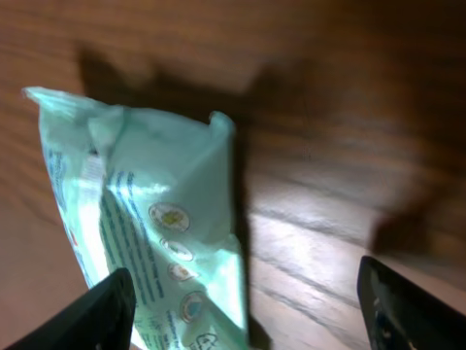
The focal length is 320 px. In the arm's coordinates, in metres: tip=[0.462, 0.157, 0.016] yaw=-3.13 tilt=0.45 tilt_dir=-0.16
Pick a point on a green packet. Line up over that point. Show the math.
Green packet: pixel (139, 171)
Going straight down, the gripper lands at: (265, 248)
Error right in the picture ≈ -0.033 m
Error up in the picture ≈ 0.032 m
Picture right, in the arm's axes = (cos(yaw), sin(yaw)) = (cos(-3.13), sin(-3.13)) = (-1.000, -0.012)
Picture up, in the arm's axes = (-sin(yaw), cos(yaw)) = (0.012, -1.000)
Move = error right × picture right + error up × picture up = -0.033 × (-1.000, -0.012) + 0.032 × (0.012, -1.000) = (0.033, -0.032) m
Target = tip + move = (0.462, 0.157) + (0.033, -0.032) = (0.495, 0.125) m
Length of the move = √(0.033² + (-0.032)²) = 0.046 m
Already lined up (within 0.02 m)? 0.046 ≥ 0.02, so no
